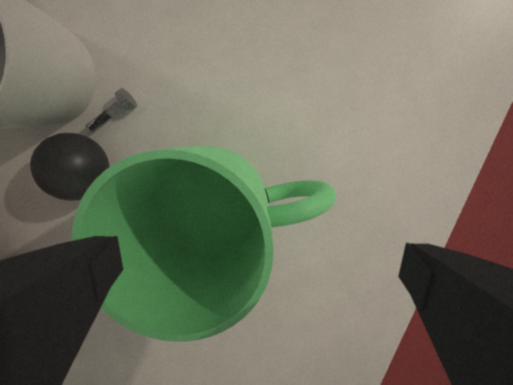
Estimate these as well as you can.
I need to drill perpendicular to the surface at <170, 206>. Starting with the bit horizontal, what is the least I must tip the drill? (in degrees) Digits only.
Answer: 90
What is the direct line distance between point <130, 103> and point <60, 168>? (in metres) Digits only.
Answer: 0.06
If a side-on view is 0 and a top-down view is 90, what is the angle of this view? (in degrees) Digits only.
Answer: 79
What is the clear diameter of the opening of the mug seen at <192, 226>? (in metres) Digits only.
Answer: 0.08
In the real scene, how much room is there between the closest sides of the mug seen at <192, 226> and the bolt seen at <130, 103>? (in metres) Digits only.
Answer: 0.04
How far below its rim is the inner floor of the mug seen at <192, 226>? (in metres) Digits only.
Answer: 0.08
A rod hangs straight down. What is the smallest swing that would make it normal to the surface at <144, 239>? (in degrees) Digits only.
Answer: 88
